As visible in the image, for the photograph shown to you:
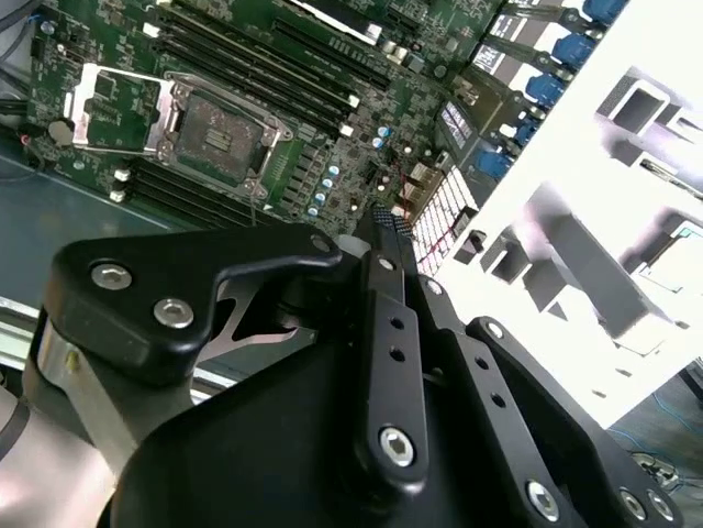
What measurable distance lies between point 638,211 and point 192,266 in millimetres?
412

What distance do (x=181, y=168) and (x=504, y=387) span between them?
0.332 meters

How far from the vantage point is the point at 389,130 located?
33.5 cm

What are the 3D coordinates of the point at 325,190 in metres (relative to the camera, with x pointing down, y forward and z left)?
(-0.059, 0.364, 0.020)

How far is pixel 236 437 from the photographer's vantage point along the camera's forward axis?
0.061 meters

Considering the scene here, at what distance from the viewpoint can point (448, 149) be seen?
0.940 feet

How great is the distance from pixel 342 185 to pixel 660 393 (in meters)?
1.810

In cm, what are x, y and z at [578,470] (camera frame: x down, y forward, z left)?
(4.1, 8.4, -4.5)

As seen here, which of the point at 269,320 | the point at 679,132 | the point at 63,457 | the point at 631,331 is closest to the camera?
the point at 269,320

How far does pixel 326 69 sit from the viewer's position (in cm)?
31.4

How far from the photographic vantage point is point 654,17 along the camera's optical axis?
0.162m

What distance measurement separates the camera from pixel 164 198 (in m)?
0.371

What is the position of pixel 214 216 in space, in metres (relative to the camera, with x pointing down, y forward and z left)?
(-0.040, 0.378, 0.117)

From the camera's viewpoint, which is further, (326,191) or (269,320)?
(326,191)

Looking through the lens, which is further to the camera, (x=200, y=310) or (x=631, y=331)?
(x=631, y=331)

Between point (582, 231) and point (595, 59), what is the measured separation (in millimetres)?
224

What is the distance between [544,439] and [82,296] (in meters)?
0.094

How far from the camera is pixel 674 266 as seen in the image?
1.278ft

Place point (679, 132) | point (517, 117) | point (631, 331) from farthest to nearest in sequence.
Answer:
point (679, 132)
point (631, 331)
point (517, 117)

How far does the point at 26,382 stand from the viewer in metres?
0.084

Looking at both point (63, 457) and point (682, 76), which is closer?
point (682, 76)

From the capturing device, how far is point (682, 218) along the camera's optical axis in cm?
37.2

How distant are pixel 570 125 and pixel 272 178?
0.775 feet
